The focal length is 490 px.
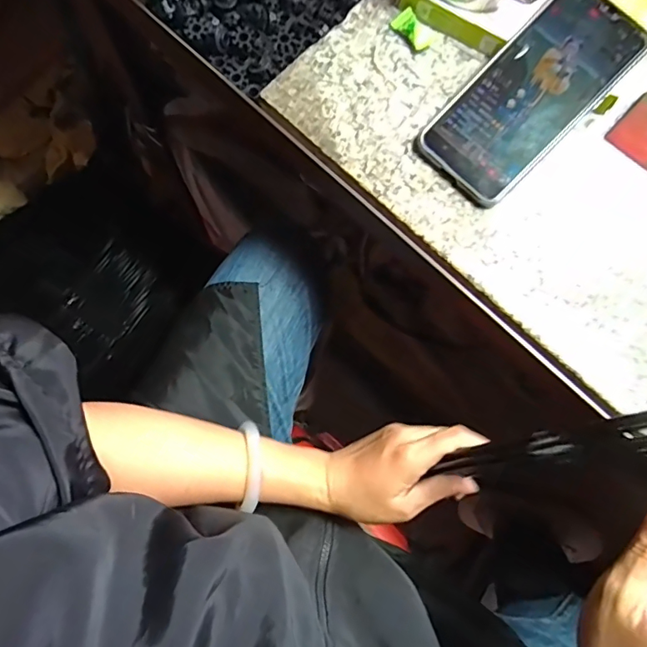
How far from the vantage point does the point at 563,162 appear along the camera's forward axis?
0.37 meters

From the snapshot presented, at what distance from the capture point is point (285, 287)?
0.51 m

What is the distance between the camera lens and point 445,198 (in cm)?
36.4

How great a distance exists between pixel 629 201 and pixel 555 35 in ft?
0.42

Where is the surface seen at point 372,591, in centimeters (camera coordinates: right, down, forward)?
(3.5, 19.3, 34.8)

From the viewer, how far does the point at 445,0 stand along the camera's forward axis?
0.38 metres

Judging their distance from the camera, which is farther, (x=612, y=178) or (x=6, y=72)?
(x=6, y=72)

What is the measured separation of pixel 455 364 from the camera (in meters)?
0.92

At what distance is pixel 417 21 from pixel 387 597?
0.42 metres

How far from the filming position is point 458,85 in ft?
1.27

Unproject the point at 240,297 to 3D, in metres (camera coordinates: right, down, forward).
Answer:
(-0.086, -0.026, 0.501)

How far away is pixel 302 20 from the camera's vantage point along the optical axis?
1.330ft

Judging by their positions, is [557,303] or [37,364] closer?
[37,364]

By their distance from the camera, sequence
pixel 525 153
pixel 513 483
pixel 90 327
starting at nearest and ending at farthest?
pixel 525 153 → pixel 513 483 → pixel 90 327

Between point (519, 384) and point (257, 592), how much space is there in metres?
0.71

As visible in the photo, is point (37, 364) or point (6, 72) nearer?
point (37, 364)

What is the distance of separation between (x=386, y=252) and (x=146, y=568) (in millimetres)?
797

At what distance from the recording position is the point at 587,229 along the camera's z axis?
1.194 ft

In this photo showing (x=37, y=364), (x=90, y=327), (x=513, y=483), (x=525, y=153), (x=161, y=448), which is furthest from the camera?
(x=90, y=327)

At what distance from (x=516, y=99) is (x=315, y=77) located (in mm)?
147

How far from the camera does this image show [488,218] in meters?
0.36

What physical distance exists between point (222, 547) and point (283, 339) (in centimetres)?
28.0

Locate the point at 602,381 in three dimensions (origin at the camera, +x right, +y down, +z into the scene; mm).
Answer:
(187, 40, 340)
